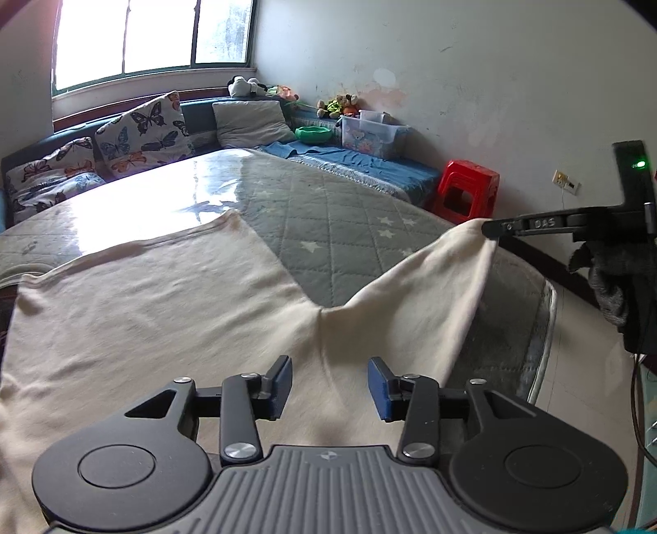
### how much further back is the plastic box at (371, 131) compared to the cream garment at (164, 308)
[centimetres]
162.6 centimetres

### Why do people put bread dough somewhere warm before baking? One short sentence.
Warmth helps the yeast work so the dough rises.

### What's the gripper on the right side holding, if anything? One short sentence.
It's holding up one end of the cream fabric item.

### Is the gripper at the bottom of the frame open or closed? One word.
Open

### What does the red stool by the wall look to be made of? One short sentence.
It looks like it's made of plastic.

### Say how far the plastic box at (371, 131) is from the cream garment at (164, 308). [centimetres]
199.6 centimetres

